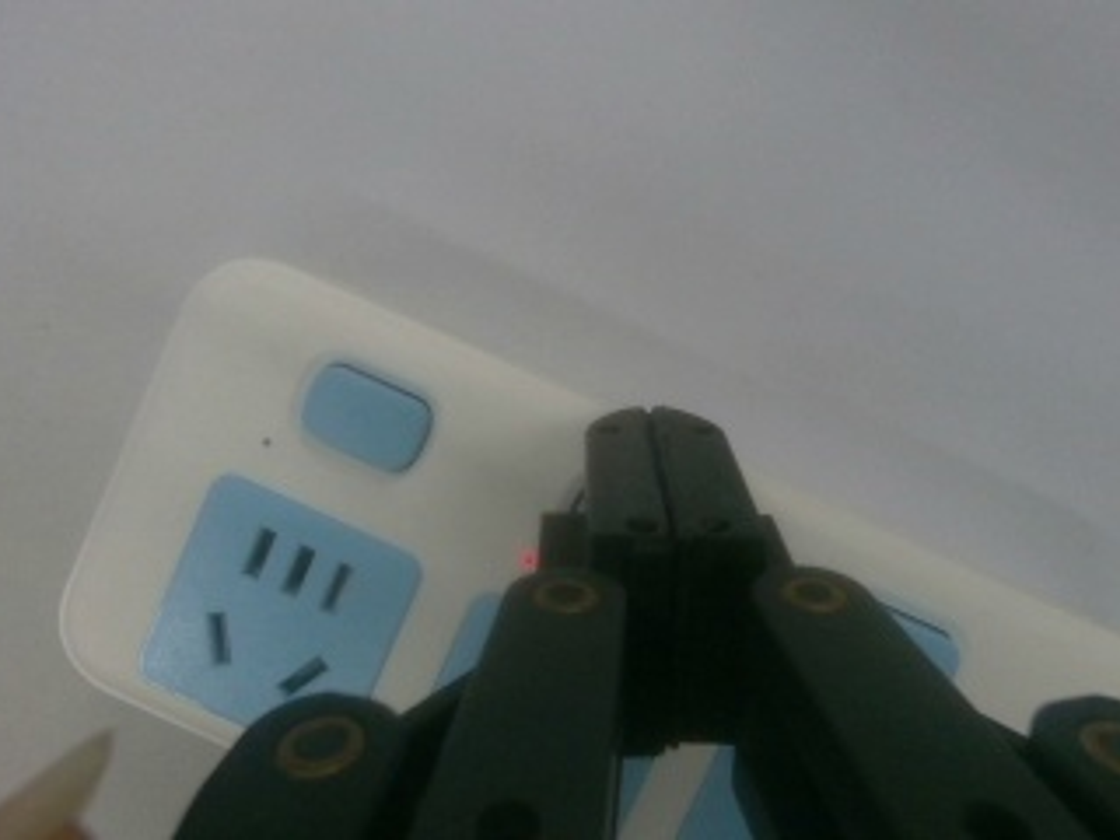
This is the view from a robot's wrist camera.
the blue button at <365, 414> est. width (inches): 0.5
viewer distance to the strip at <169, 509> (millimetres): 113
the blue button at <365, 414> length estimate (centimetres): 1.9
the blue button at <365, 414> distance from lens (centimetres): 11.1
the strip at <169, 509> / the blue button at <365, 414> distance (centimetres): 3.3
